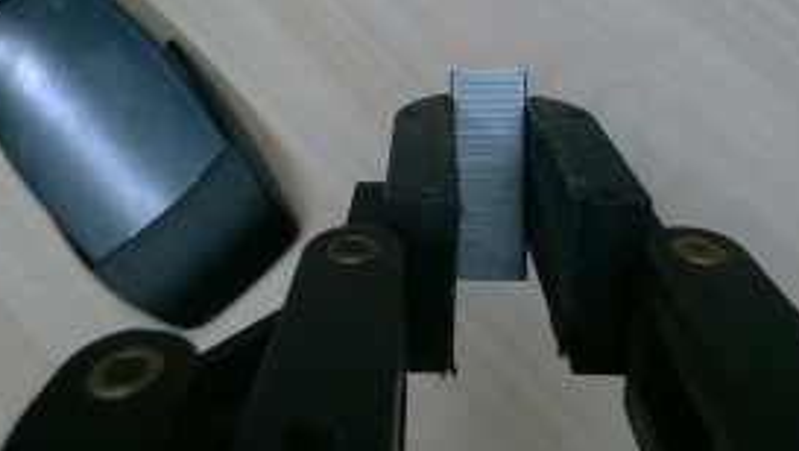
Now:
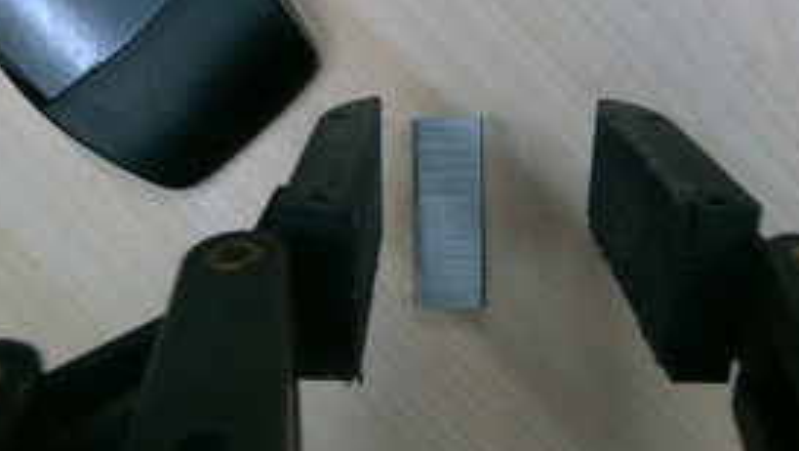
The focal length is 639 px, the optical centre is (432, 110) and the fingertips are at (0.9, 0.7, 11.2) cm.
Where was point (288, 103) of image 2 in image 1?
[273, 262]
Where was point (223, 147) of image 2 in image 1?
[223, 297]
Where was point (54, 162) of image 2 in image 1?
[93, 306]
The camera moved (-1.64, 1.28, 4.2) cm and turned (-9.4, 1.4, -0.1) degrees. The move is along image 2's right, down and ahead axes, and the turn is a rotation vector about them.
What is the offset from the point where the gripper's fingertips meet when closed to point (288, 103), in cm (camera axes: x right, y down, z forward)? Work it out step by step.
In image 1: (273, 262)
Lens distortion: small
Without the rotation = (273, 262) rotated by (9.4, -1.4, 0.1) degrees = (260, 155)
Disparity in y = 155 - 103 = 52 px
Pixels from centre = 155 - 110 = 45 px
Depth = (focal length × move down - pixels from centre × move ahead) / disparity = (639 × 1.28 - 45 × 4.2) / 52 = (817.92 - 189) / 52 = 628.92 / 52 = 12.1 cm
Right of the camera = (x - centre x) × depth / focal length = (288 - 432) × 12.1 / 639 = -2.7 cm
Down from the camera = (y - centre y) × depth / focal length = (103 - 110) × 12.1 / 639 = -0.1 cm
From the fingertips = (right, down, depth) - fingertips = (-2.7, -0.1, 12.1) - (0.9, 0.7, 11.2) = (-3.6, -0.8, 0.9) cm
Would closing now pinch that exact spot? maybe
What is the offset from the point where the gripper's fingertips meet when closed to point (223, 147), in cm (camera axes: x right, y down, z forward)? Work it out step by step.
In image 1: (223, 297)
Lens distortion: small
Without the rotation = (223, 297) rotated by (9.4, -1.4, 0.1) degrees = (213, 188)
Disparity in y = 188 - 147 = 41 px
Pixels from centre = 188 - 110 = 78 px
Depth = (focal length × move down - pixels from centre × move ahead) / disparity = (639 × 1.28 - 78 × 4.2) / 41 = (817.92 - 327.6) / 41 = 490.32 / 41 = 12.0 cm
Right of the camera = (x - centre x) × depth / focal length = (223 - 432) × 12.0 / 639 = -3.9 cm
Down from the camera = (y - centre y) × depth / focal length = (147 - 110) × 12.0 / 639 = 0.7 cm
From the fingertips = (right, down, depth) - fingertips = (-3.9, 0.7, 12.0) - (0.9, 0.7, 11.2) = (-4.8, 0.0, 0.8) cm
Would closing now pinch that exact spot? maybe
